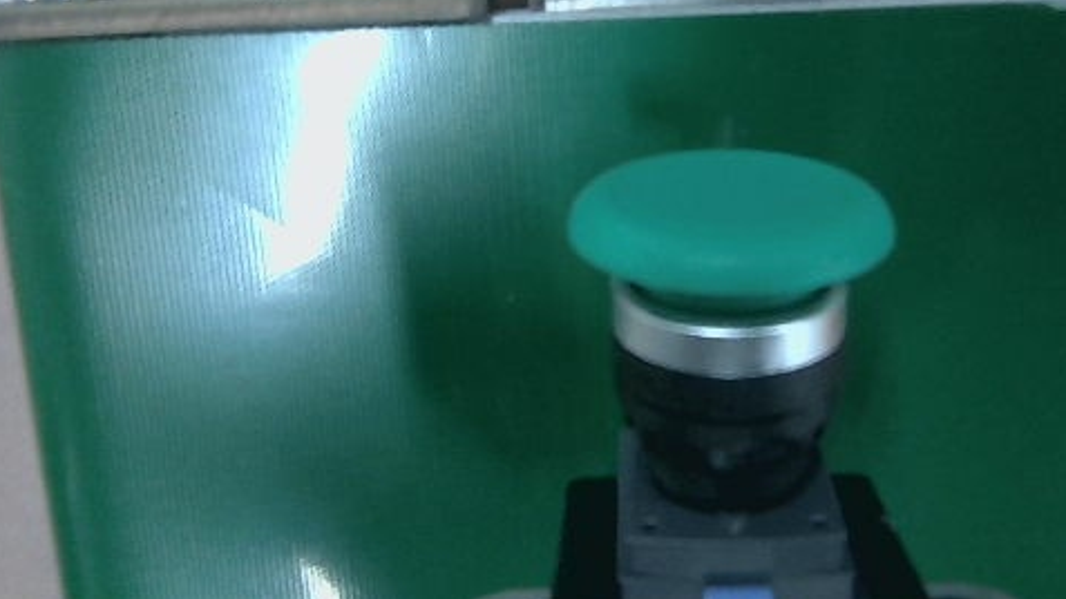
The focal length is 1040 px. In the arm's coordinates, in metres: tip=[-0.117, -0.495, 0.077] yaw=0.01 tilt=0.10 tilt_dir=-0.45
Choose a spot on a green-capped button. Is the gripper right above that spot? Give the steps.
Green-capped button: at (736, 231)
Where the gripper would land: (716, 541)
Gap right in the image ≈ 0.000 m
Gap up in the image ≈ 0.054 m
Image right, in the arm's axes = (cos(yaw), sin(yaw)) = (cos(0.01), sin(0.01)) = (1.000, 0.010)
Image up, in the arm's axes = (-sin(yaw), cos(yaw)) = (-0.010, 1.000)
Move = gap right × image right + gap up × image up = 0.000 × (1.000, 0.010) + 0.054 × (-0.010, 1.000) = (-0.001, 0.054) m
Goal = tip + move = (-0.117, -0.495) + (-0.001, 0.054) = (-0.118, -0.441) m
Length of the move = √((-0.001)² + 0.054²) = 0.054 m
Lined up (within 0.02 m)? 0.054 ≥ 0.02, so no
